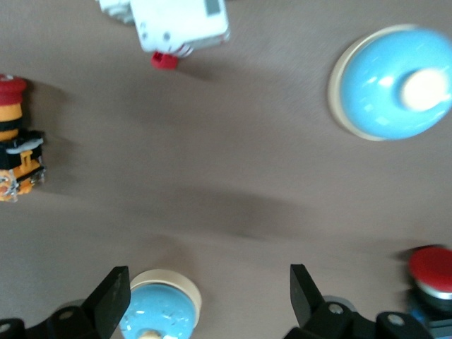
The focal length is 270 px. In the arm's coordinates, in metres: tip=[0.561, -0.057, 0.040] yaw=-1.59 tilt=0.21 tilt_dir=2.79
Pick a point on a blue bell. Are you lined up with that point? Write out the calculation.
Blue bell: at (158, 307)
Spot straight below the gripper: (216, 231)
Offset right in the image ≈ -0.041 m
Offset up in the image ≈ -0.048 m
Image right, in the arm's axes = (cos(yaw), sin(yaw)) = (cos(-1.59), sin(-1.59)) = (-0.019, -1.000)
Image up, in the arm's axes = (-sin(yaw), cos(yaw)) = (1.000, -0.019)
Move = offset right * image right + offset up * image up = -0.041 * (-0.019, -1.000) + (-0.048) * (1.000, -0.019) = (-0.047, 0.042) m
New position = tip + move = (0.561, -0.057) + (-0.047, 0.042) = (0.514, -0.015) m
Distance to move = sqrt((-0.047)^2 + 0.042^2) = 0.063 m
Lined up (within 0.02 m)? 0.063 >= 0.02, so no
